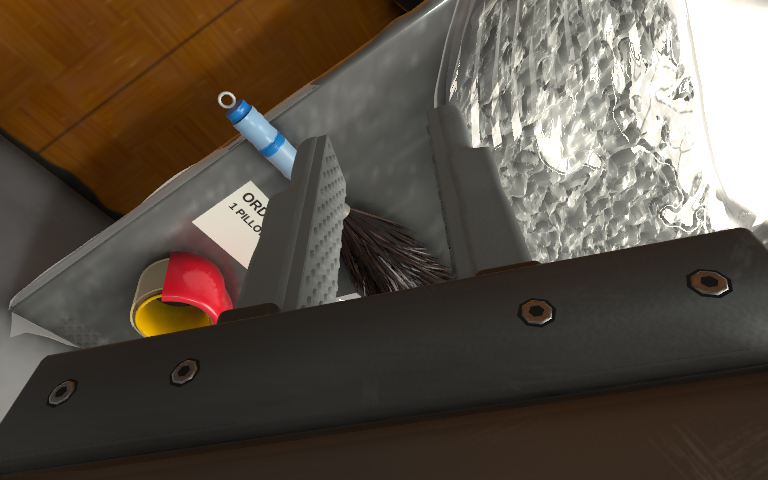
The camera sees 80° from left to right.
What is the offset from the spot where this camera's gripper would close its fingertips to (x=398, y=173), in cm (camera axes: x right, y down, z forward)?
(1.6, -4.2, 34.4)

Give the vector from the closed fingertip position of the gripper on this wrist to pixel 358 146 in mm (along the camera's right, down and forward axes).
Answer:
(-26, -65, 315)

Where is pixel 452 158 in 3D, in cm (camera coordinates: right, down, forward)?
(1.7, -2.0, 11.4)

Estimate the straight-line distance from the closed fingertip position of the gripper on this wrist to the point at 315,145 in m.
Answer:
0.023

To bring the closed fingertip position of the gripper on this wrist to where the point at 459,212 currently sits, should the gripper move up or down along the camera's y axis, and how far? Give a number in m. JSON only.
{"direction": "down", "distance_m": 0.024}

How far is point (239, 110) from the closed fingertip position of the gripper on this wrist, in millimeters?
285

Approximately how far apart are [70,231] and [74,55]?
0.230 metres

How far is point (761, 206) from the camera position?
0.676 metres

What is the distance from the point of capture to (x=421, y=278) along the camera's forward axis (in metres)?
0.530

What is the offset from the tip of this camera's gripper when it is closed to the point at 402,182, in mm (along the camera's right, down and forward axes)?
(20, -33, 352)

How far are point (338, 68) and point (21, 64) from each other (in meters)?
0.444

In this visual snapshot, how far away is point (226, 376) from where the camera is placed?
0.064 metres

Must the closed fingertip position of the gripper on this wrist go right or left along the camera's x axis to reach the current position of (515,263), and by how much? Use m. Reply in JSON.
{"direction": "right", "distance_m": 0.024}

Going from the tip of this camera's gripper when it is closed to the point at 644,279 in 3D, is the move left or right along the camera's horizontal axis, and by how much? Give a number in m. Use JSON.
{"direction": "right", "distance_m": 0.034}

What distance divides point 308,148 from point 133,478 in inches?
4.00

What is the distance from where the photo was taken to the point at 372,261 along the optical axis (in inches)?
20.14

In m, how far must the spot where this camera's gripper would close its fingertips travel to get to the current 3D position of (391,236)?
0.356

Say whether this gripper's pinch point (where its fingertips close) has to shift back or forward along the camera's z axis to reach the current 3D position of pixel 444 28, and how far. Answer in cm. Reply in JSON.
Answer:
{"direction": "forward", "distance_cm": 26.8}

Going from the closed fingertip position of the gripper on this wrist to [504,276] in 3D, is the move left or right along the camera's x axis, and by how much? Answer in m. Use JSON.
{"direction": "right", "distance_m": 0.017}

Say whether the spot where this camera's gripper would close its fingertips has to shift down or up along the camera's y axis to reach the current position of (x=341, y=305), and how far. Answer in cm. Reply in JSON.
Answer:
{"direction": "down", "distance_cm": 4.0}
